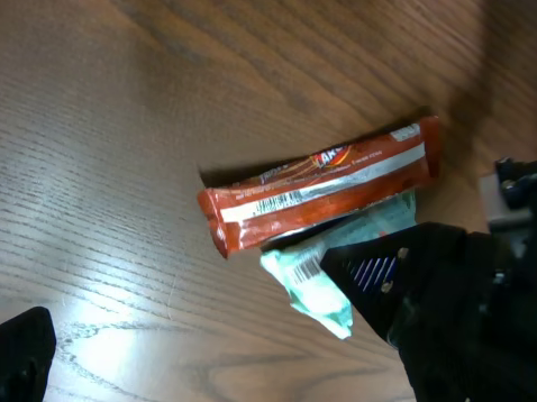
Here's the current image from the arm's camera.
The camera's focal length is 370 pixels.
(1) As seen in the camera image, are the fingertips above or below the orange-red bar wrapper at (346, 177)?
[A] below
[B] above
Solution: A
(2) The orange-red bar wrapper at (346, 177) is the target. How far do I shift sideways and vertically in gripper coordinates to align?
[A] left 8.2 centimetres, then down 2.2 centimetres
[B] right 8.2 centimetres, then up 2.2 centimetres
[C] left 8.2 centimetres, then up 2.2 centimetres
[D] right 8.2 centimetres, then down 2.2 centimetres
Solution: D
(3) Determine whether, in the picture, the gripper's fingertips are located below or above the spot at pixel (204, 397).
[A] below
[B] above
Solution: B
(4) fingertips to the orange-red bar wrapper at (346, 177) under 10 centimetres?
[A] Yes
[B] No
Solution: B
